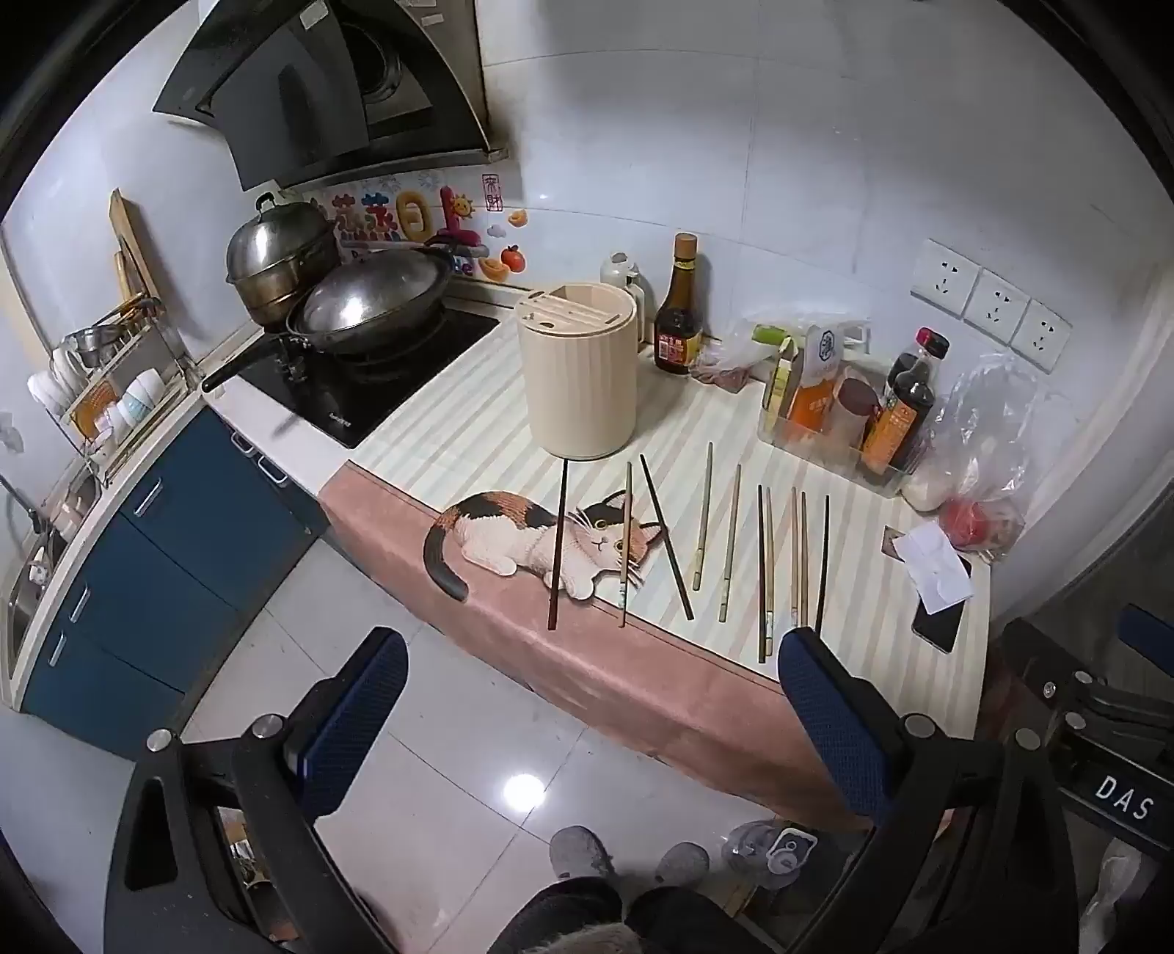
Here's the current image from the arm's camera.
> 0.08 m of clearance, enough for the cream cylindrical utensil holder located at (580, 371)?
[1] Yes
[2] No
[2] No
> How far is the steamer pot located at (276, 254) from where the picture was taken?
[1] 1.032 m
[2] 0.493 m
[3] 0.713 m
[3] 0.713 m
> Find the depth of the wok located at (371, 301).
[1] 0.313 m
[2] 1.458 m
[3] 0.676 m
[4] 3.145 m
[3] 0.676 m
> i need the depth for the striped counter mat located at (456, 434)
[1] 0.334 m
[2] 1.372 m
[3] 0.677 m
[3] 0.677 m
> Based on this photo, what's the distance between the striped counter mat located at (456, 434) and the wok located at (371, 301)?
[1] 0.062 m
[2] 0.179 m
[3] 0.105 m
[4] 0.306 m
[4] 0.306 m
